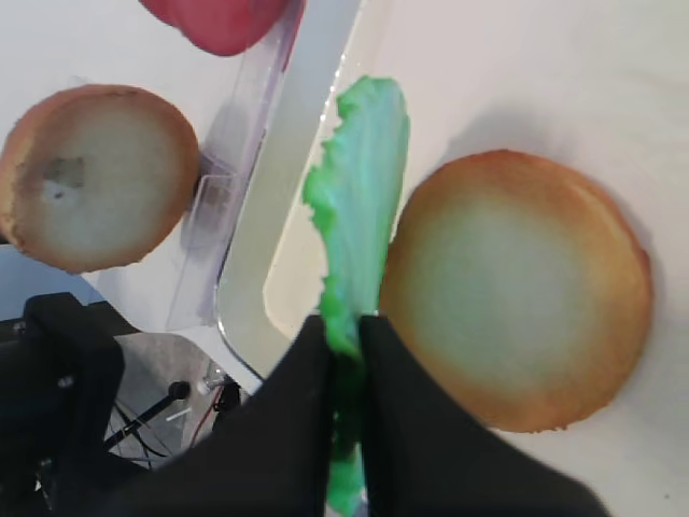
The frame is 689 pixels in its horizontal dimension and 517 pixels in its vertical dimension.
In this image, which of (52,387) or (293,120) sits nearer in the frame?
(293,120)

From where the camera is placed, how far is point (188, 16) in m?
0.210

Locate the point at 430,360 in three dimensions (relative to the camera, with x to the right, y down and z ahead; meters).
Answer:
(0.031, 0.044, 0.197)

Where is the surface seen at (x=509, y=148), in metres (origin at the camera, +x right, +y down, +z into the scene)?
(0.062, -0.036, 0.201)

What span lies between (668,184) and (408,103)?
0.103m

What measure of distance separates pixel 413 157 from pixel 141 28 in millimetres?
216

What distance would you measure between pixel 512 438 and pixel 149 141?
0.212m

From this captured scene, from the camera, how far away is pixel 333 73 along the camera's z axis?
0.247 m

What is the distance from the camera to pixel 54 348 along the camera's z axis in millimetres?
388

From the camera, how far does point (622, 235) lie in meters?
0.168

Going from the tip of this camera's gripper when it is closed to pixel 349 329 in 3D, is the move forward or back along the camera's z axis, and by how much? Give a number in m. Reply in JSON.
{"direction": "back", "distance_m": 0.019}

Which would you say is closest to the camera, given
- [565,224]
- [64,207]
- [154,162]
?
[565,224]

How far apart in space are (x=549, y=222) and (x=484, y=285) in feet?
0.100

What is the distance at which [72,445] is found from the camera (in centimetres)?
38.8

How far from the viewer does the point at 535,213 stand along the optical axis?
176 millimetres

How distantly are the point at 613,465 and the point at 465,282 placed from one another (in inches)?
3.16

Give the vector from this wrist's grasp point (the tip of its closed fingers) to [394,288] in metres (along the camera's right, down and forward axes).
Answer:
(0.019, -0.007, 0.082)

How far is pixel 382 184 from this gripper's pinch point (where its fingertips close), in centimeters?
4.2

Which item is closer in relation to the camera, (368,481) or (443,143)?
(368,481)

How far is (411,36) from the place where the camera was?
0.223m

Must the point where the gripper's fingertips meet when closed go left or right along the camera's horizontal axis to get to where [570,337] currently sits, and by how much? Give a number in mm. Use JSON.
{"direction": "right", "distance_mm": 72}

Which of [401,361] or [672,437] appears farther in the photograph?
[672,437]

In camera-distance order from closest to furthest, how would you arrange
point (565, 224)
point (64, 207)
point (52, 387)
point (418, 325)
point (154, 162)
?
point (565, 224), point (418, 325), point (64, 207), point (154, 162), point (52, 387)

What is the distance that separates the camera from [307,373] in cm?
9.0

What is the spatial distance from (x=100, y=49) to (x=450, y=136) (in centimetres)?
27.1

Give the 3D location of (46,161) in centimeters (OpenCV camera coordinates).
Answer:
(-12.9, -3.5, 22.8)

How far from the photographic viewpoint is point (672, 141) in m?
0.169
